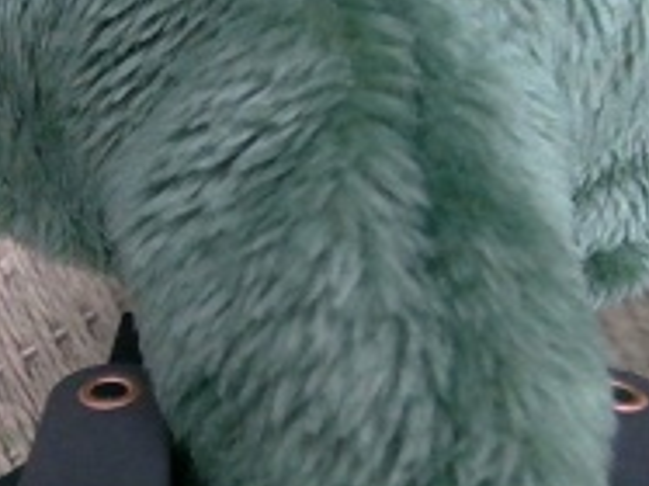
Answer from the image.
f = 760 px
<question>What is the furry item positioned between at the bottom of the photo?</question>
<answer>Two dark gripper fingers.</answer>
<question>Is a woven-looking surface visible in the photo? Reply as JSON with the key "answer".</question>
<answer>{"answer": "yes"}</answer>
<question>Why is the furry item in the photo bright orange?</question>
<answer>It isn't orange; it's green.</answer>
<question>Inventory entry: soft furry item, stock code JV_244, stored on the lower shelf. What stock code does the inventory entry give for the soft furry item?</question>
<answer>The stock code for the soft furry item is JV_244.</answer>
<question>what's the real distance the green plush toy at pixel (348, 157) to pixel (91, 78)
Give it in millimeters.</question>
<answer>~26 mm</answer>
<question>Depth reading at the green plush toy at pixel (348, 157), in millimeters?</question>
<answer>~64 mm</answer>
